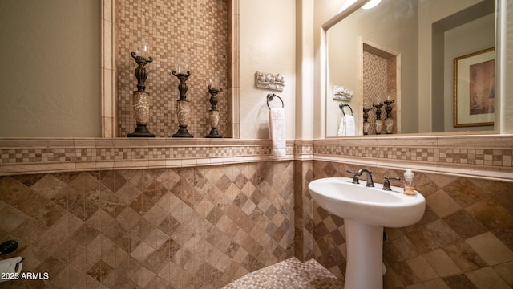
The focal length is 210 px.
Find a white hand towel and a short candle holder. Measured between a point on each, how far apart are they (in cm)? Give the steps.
White hand towel: at (277, 131), depth ≈ 123.3 cm
Short candle holder: at (213, 112), depth ≈ 113.6 cm
Difference across the image ≈ 37.6 cm
Depth difference = 123.3 − 113.6 = 9.7 cm
Total distance = √(difference across the image² + depth difference²) = √(37.6² + 9.7²) = 38.8 cm
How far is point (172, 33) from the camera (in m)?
1.131
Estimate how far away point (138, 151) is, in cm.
96.9
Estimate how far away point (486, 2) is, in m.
0.766
